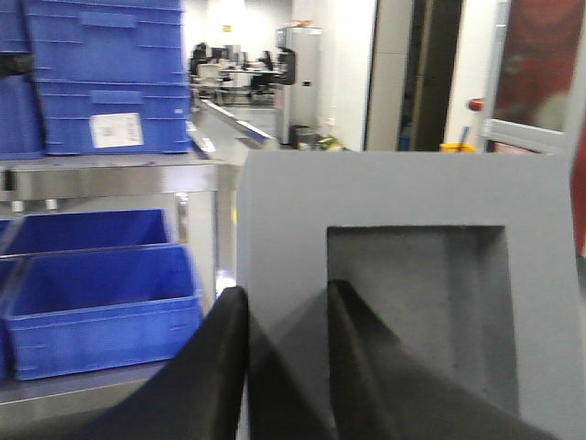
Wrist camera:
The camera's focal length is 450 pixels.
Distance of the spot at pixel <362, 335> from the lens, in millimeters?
92 mm or so.
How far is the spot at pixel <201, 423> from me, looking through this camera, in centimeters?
Looks like 6.2 cm.
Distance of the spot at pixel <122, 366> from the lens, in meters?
That's 1.070 m.
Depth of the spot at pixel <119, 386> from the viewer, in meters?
The spot at pixel <119, 386> sits about 1.003 m away.
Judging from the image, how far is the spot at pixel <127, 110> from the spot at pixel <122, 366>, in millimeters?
About 592 mm apart.
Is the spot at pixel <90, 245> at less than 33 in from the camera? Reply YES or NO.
NO.
